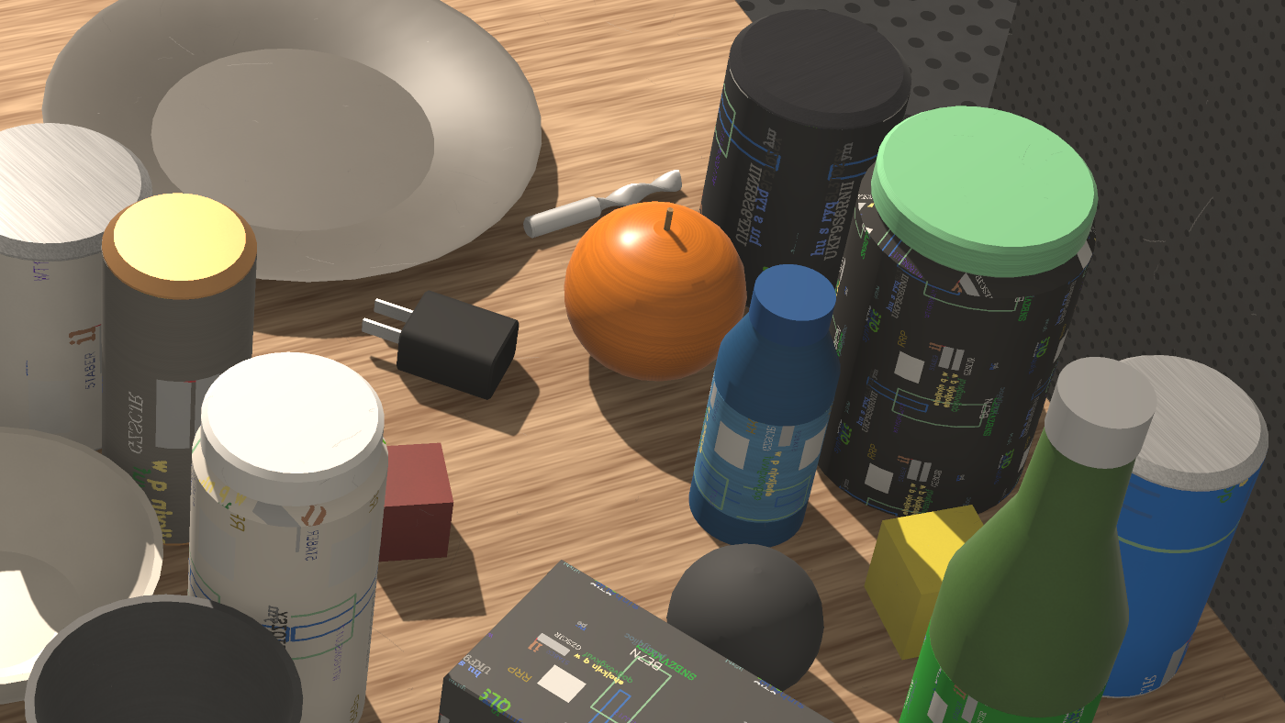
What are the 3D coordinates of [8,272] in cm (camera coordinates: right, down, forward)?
(-22.5, -3.1, 101.1)

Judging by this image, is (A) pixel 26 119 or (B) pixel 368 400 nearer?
(B) pixel 368 400

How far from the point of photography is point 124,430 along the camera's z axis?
1019 millimetres

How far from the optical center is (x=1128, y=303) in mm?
1628

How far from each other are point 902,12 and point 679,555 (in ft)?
5.095

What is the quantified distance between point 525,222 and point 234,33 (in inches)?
6.69

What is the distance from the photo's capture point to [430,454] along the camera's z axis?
3.500 feet

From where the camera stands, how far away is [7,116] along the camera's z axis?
1.219 metres

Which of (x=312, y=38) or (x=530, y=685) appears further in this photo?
(x=312, y=38)

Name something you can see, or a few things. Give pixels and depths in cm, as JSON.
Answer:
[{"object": "bottle", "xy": [1043, 570], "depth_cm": 87.3}, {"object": "plate", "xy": [312, 121], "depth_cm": 123.6}]

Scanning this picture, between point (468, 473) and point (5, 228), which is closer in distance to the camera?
point (5, 228)

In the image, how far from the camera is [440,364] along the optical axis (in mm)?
1126

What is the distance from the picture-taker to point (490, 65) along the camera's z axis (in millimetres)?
1262

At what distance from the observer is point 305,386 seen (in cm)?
91.8

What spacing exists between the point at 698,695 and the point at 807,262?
0.273 m

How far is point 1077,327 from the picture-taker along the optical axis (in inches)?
66.23

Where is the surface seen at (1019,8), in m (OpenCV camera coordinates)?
(0.219, -0.205, 1.660)

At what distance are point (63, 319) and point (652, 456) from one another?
239 mm
